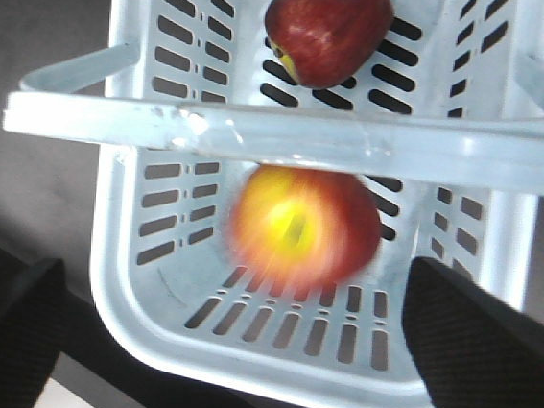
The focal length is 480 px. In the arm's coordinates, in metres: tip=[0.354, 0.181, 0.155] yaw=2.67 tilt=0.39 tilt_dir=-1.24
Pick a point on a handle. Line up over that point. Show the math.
Handle: at (498, 155)
Going straight down, the gripper lands at: (301, 218)
Error right in the picture ≈ 0.060 m
Error up in the picture ≈ 0.037 m
Picture right, in the arm's axes = (cos(yaw), sin(yaw)) = (cos(2.67), sin(2.67)) = (-0.891, 0.454)
Picture up, in the arm's axes = (-sin(yaw), cos(yaw)) = (-0.454, -0.891)
Move = error right × picture right + error up × picture up = 0.060 × (-0.891, 0.454) + 0.037 × (-0.454, -0.891) = (-0.070, -0.006) m
Target = tip + move = (0.354, 0.181) + (-0.070, -0.006) = (0.284, 0.175) m
Distance to move = √((-0.070)² + (-0.006)²) = 0.070 m
Already lined up (within 0.02 m)? 0.070 ≥ 0.02, so no
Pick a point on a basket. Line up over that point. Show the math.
Basket: at (446, 55)
Going straight down, the gripper lands at: (301, 218)
Error right in the picture ≈ 0.077 m
Error up in the picture ≈ 0.095 m
Picture right, in the arm's axes = (cos(yaw), sin(yaw)) = (cos(2.67), sin(2.67)) = (-0.891, 0.454)
Picture up, in the arm's axes = (-sin(yaw), cos(yaw)) = (-0.454, -0.891)
Move = error right × picture right + error up × picture up = 0.077 × (-0.891, 0.454) + 0.095 × (-0.454, -0.891) = (-0.112, -0.050) m
Target = tip + move = (0.354, 0.181) + (-0.112, -0.050) = (0.242, 0.131) m
Distance to move = √((-0.112)² + (-0.050)²) = 0.123 m
Already lined up (within 0.02 m)? 0.123 ≥ 0.02, so no
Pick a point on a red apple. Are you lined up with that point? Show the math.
Red apple: at (329, 18)
Going straight down, the gripper lands at: (301, 218)
Error right in the picture ≈ 0.002 m
Error up in the picture ≈ 0.111 m
Picture right, in the arm's axes = (cos(yaw), sin(yaw)) = (cos(2.67), sin(2.67)) = (-0.891, 0.454)
Picture up, in the arm's axes = (-sin(yaw), cos(yaw)) = (-0.454, -0.891)
Move = error right × picture right + error up × picture up = 0.002 × (-0.891, 0.454) + 0.111 × (-0.454, -0.891) = (-0.052, -0.098) m
Target = tip + move = (0.354, 0.181) + (-0.052, -0.098) = (0.302, 0.083) m
Distance to move = √((-0.052)² + (-0.098)²) = 0.111 m
Lined up (within 0.02 m)? 0.111 ≥ 0.02, so no
